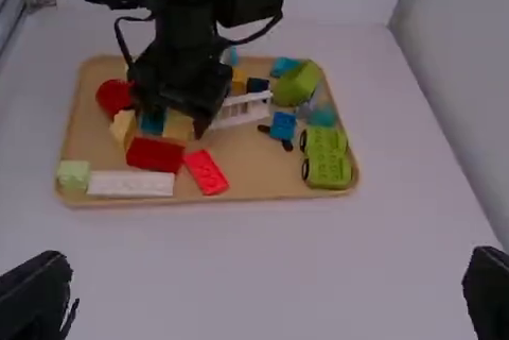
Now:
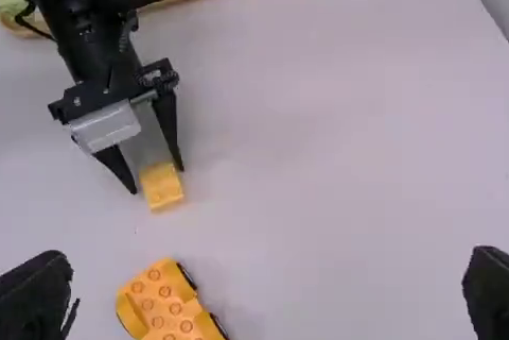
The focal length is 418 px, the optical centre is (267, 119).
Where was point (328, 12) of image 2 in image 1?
[361, 241]
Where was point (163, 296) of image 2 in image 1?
out of view
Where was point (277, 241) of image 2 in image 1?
out of view
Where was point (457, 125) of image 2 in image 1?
out of view
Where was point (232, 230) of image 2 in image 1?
out of view
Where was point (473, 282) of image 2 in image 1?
on the gripper
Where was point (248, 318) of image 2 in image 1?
out of view
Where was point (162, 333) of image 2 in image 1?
out of view
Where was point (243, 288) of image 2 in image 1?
out of view
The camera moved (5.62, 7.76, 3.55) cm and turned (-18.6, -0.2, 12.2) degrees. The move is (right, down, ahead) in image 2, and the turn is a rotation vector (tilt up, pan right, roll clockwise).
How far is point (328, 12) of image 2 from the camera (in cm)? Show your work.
Match in image 1: (361, 241)
Lens distortion: small
With the camera's turn undone = (361, 241) rotated by (18.6, 0.2, -12.2) degrees = (368, 81)
Shift in y = 81 - 12 = 69 px
Pixels from centre = 81 - 119 = -38 px
Depth = (focal length × move down - pixels from centre × move ahead) / shift = (418 × 7.76 - (-38) × 3.55) / 69 = (3243.68 - (-134.9)) / 69 = 3378.58 / 69 = 49.0 cm
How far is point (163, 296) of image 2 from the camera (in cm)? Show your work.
Match in image 1: out of view, so can't triangulate
Depth ≈ 32.6 cm
